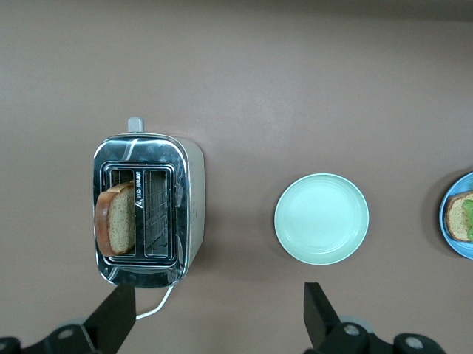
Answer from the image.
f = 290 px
Question: Which way should the camera turn, left or right, for the plate at 321,215 to leave the frame before whatever is at the centre of the current view does? Return JSON.
Answer: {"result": "left"}

Question: If the camera swivels sideways, in which direction, left or right, does the plate at 321,215 get centred before it is lost? Return JSON.
Answer: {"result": "right"}

Question: If this photo were flipped vertically, which side would the toaster at 163,165 be on, right or left? Return JSON.
Answer: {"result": "left"}

Question: Going from the bottom of the image toward the top, which do you get to later: the toast slice at 115,237 or the toaster at 163,165? Return JSON.
Answer: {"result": "the toaster"}

Question: Compared with the left side of the image, does the right side show less or more of the toaster at 163,165? Return JSON.
Answer: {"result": "less"}

Question: Would the plate at 321,215 slide through a gap that the toast slice at 115,237 only barely fits through? Return JSON.
Answer: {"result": "no"}

